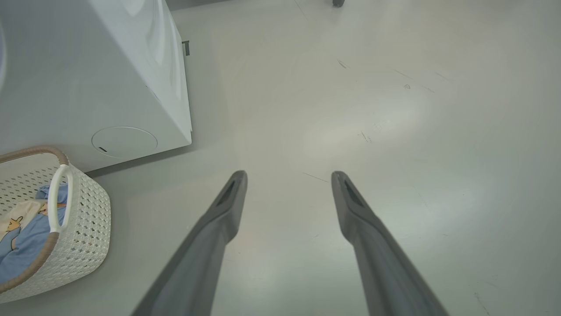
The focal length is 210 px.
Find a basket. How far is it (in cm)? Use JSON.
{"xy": [82, 238], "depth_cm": 33.5}
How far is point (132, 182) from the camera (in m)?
0.483
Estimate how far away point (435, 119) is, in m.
0.543
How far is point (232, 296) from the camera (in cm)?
37.4
